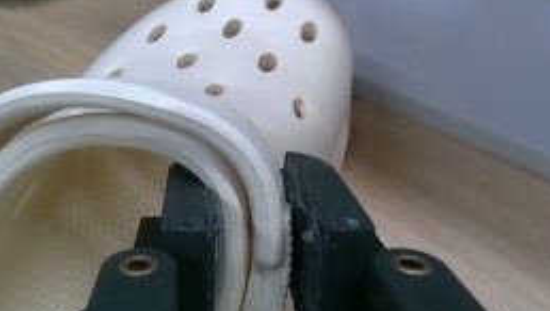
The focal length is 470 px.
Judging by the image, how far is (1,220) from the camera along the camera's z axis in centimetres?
11.0

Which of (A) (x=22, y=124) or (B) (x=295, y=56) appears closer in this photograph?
(A) (x=22, y=124)

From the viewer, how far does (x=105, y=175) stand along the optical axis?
0.14 meters

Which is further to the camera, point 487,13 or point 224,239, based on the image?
point 487,13

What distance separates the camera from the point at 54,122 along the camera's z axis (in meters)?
0.09

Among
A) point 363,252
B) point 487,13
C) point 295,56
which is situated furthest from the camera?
point 487,13

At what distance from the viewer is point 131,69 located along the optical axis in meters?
0.15

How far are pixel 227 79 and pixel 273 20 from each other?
0.04 metres

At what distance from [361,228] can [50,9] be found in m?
0.28

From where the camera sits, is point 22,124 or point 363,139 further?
point 363,139

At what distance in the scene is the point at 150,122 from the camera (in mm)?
88

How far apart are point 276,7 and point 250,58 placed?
1.32 inches

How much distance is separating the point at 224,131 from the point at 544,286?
0.14 meters

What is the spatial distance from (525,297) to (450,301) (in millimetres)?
127

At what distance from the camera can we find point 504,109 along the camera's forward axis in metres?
0.21

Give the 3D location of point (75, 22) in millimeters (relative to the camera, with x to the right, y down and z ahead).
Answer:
(-124, -84, 277)

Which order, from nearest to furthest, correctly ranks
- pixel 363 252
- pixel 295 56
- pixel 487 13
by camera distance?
pixel 363 252 < pixel 295 56 < pixel 487 13

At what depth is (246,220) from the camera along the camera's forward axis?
0.297 ft

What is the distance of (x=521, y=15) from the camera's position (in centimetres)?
24.3

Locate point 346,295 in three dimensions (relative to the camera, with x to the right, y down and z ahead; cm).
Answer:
(1.2, 2.4, 8.0)

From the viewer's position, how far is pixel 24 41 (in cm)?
27.0

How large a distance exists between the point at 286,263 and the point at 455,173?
134 millimetres

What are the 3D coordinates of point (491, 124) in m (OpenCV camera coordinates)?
(0.088, -0.013, 0.206)
